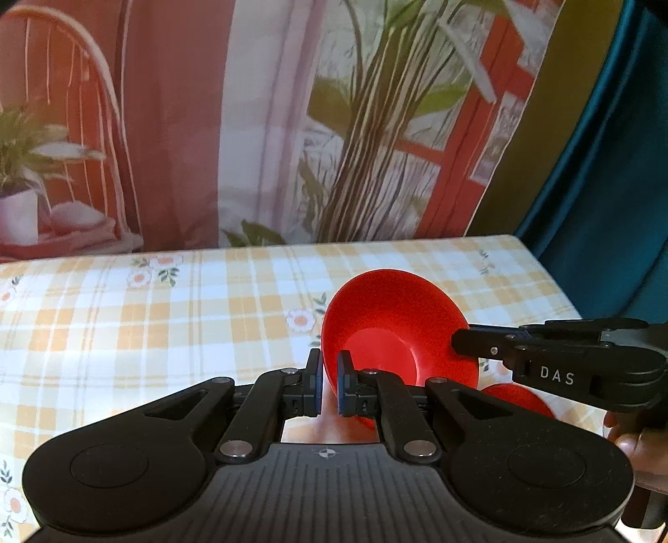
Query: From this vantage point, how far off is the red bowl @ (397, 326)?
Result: Roughly 227mm
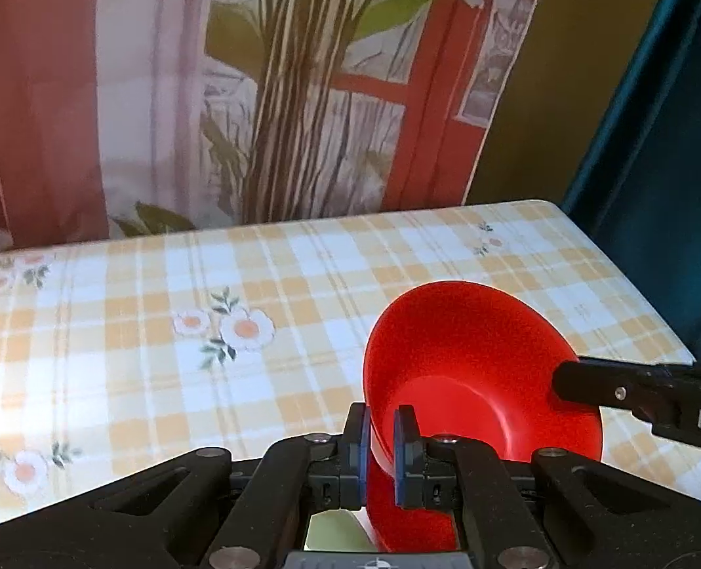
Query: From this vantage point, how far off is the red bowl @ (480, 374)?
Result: Roughly 220mm
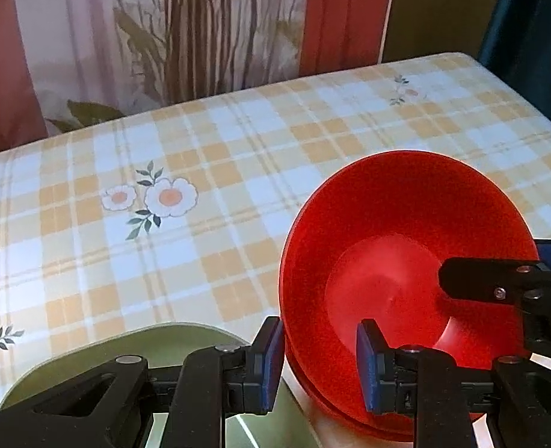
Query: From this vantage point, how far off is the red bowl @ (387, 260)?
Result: Roughly 201mm
